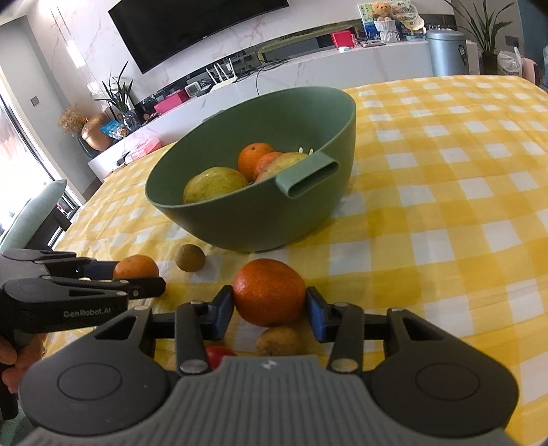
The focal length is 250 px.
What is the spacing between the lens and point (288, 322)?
131 millimetres

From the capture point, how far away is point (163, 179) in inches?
9.24

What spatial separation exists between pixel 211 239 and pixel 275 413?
0.512ft

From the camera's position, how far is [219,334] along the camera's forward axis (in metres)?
0.10

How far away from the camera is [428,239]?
0.16m

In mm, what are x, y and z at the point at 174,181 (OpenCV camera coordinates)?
(-98, -51, 248)

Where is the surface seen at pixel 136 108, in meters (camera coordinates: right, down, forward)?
(-1.196, -1.093, 1.882)

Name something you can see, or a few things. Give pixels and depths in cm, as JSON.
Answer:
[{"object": "small brown round fruit", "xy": [190, 257], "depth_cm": 21.7}, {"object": "green bowl", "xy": [240, 220], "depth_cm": 15.7}]

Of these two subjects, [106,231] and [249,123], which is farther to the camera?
[106,231]

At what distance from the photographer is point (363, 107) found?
339 millimetres

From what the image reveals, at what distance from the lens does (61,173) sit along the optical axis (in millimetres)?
1910

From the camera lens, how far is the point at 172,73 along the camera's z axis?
1632mm

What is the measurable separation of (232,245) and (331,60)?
1.54 m

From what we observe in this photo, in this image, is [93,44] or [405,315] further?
[93,44]

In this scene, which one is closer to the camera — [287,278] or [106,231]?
[287,278]

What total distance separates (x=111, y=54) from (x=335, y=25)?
1768 mm

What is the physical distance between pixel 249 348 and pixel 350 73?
5.317 feet

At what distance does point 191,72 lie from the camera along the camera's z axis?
5.326ft
